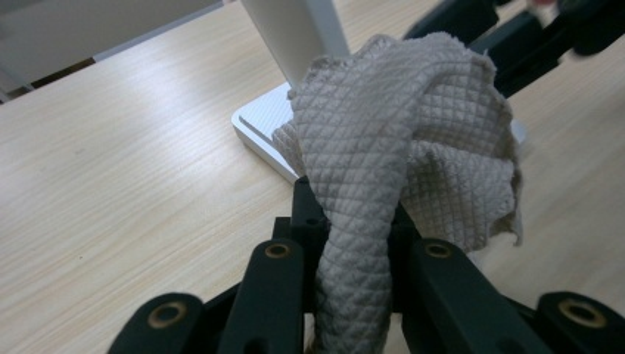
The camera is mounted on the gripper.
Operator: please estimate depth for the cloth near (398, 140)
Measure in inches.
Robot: About 2.9 in.
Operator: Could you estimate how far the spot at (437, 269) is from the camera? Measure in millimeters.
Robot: About 65 mm.
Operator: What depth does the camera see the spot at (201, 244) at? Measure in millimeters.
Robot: About 195 mm.
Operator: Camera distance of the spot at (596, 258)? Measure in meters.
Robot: About 0.146 m.
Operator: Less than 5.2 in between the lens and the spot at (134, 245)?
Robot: No.
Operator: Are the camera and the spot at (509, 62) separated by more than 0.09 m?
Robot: Yes.
